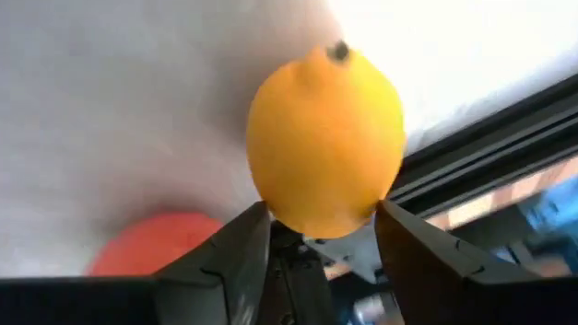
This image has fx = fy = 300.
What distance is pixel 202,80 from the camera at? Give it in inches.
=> 4.6 inches
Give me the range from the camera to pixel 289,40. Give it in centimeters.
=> 11.4 centimeters
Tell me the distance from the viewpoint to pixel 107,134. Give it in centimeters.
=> 12.5 centimeters
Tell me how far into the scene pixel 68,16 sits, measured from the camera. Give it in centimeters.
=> 9.0 centimeters
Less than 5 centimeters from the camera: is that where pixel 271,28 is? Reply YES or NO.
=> NO
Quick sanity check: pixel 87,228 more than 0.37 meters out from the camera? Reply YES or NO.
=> NO
